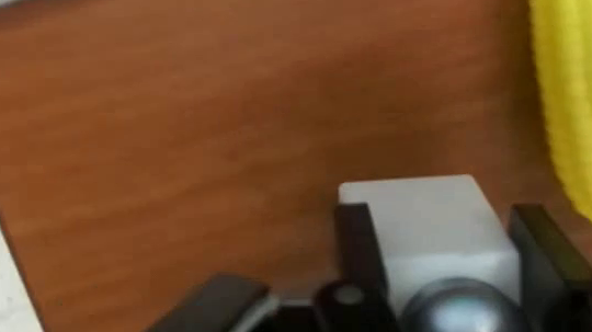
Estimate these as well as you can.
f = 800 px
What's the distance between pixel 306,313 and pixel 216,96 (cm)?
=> A straight line from pixel 306,313 to pixel 216,96 would be 11.4 cm long.
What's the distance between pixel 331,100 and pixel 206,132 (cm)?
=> A straight line from pixel 331,100 to pixel 206,132 would be 3.8 cm long.
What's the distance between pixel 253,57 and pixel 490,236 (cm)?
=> A straight line from pixel 253,57 to pixel 490,236 would be 9.8 cm long.
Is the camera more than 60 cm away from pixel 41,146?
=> no
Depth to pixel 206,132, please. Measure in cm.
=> In camera coordinates, pixel 206,132 has a depth of 23.5 cm.
